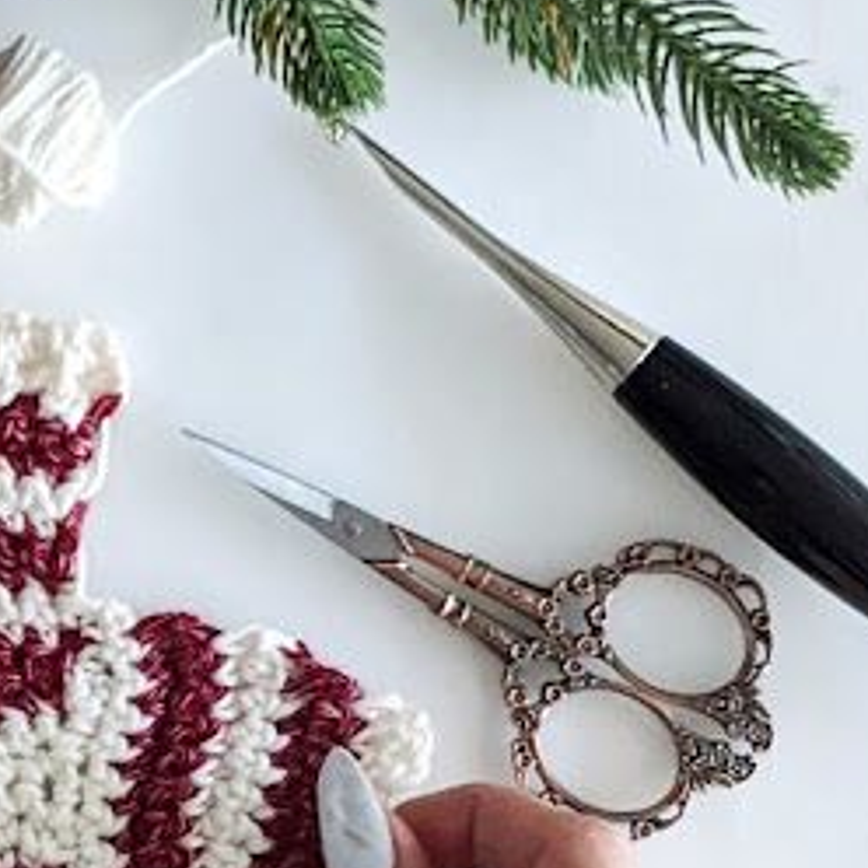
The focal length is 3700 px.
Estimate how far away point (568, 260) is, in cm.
55.5
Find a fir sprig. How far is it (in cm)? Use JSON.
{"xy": [610, 12], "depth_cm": 51.0}
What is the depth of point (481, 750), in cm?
55.4
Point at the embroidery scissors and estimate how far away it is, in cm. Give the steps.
Position in the image: (565, 645)
Opposite edges: (194, 435), (761, 750)
Apparent span = √((761 − 194)² + (750 − 435)²) = 649 px
True span ≈ 9.7 cm
Depth = focal length × true span / apparent span = 3700 × 9.7 / 649 = 55.3 cm
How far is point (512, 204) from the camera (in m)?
0.554
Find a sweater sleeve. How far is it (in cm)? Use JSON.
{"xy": [225, 775], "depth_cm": 54.6}
